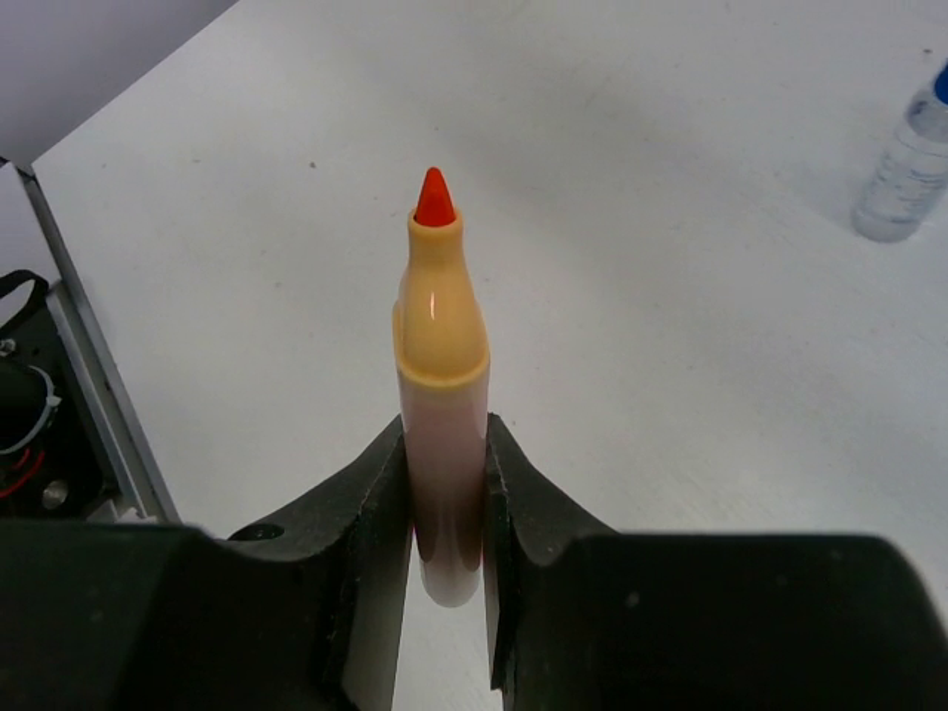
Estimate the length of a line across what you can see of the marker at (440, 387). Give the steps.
Physical size: about 1.4 cm
Edge pixels: (400, 392), (487, 382)
Size in the image = sqrt((487 - 400)^2 + (392 - 382)^2) = 88 px
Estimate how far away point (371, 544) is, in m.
0.071
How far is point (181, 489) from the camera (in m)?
0.371
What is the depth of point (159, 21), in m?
0.575
